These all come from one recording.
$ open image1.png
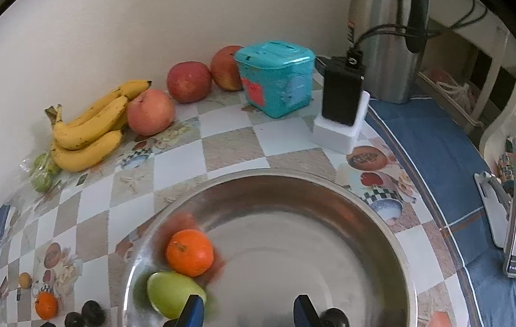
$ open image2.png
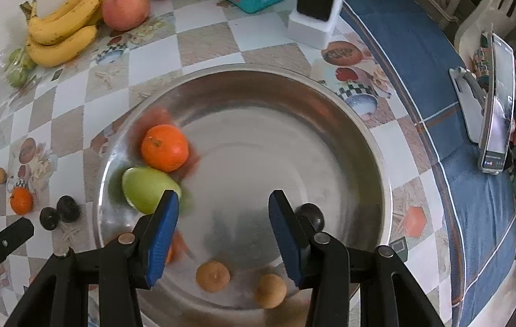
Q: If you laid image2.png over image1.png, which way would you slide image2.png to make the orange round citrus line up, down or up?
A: down
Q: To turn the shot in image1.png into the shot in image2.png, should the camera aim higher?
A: no
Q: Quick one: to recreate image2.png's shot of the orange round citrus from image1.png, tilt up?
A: no
